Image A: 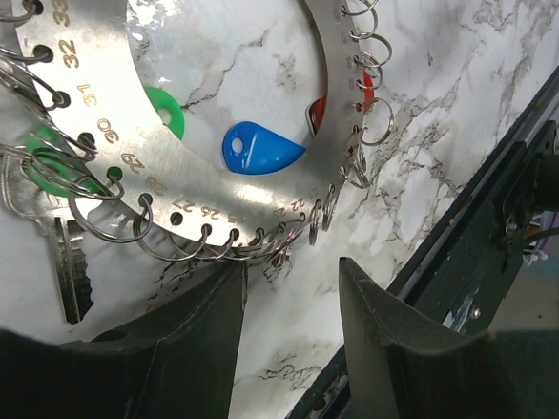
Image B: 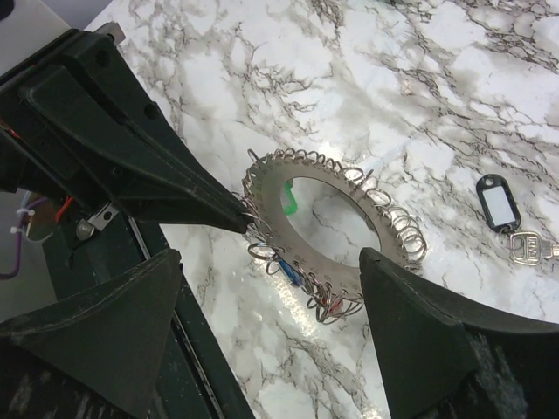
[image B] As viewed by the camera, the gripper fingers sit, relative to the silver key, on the left.
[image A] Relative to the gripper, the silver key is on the left.
